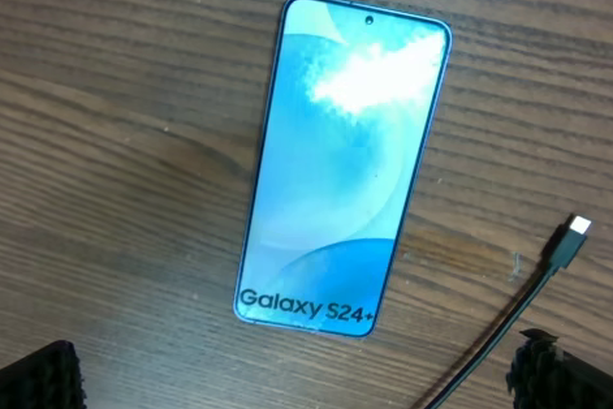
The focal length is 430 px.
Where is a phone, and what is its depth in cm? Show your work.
Location: (359, 52)
Endpoints: (259, 154), (414, 181)
Span in the image = √((414 − 259)² + (181 − 154)²) = 157 px
True span ≈ 7.4 cm
Distance from the camera = focal length × true span ÷ span in the image = 430 × 7.4 ÷ 157 = 20.3 cm
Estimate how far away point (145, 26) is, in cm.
18.8
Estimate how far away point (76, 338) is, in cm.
23.0
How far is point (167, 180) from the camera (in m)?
0.207
